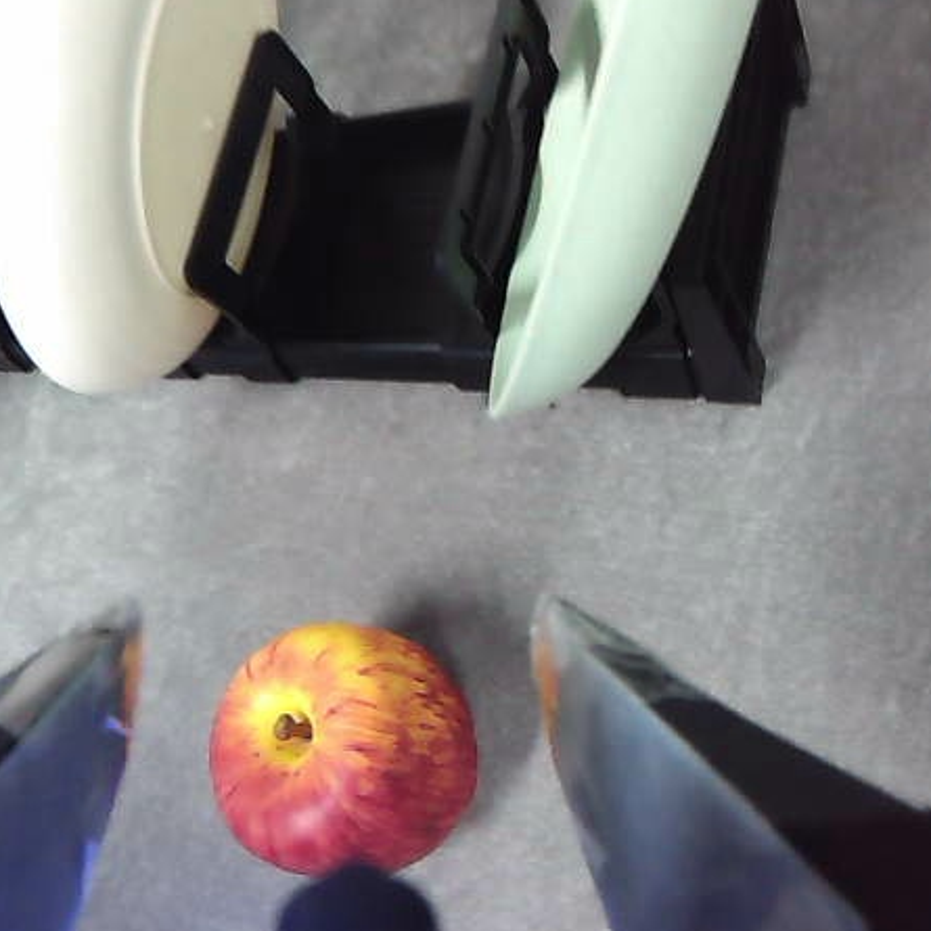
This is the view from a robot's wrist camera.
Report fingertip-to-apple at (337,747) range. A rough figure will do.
5 inches
